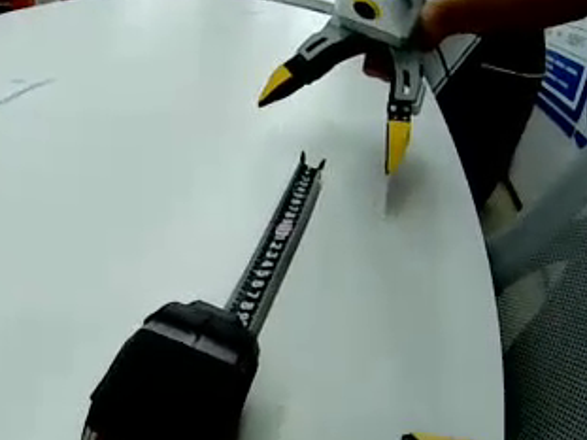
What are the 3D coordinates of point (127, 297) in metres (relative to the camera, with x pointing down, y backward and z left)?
(0.046, -0.219, 0.097)

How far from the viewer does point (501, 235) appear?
1.322ft

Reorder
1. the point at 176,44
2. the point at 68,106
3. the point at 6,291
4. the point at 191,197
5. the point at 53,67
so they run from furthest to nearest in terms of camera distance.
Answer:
the point at 176,44 → the point at 53,67 → the point at 68,106 → the point at 191,197 → the point at 6,291

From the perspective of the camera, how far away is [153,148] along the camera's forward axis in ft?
1.166

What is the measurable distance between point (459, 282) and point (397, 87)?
183mm

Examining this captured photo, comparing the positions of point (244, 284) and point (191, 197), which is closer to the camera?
point (244, 284)

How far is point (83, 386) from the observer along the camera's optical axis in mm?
168

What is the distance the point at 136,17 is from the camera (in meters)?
0.827

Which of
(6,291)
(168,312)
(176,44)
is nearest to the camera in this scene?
(168,312)

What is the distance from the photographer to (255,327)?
22.6 centimetres

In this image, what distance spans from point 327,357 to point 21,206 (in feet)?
0.801

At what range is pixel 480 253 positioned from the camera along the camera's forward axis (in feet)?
1.183

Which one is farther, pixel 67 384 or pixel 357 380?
pixel 357 380

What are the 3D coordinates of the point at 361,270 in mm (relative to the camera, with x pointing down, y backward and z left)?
(37, -293, -51)

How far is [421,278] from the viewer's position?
30.7 cm

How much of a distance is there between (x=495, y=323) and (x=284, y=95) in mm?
297

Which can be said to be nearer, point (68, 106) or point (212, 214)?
point (212, 214)

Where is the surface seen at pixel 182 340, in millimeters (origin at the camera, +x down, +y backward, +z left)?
(37, -116, 33)

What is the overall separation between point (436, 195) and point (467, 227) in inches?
2.10

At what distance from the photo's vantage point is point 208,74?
0.554 metres

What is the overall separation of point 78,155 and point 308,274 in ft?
0.743

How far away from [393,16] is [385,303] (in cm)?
24.8

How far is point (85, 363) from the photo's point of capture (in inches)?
6.99
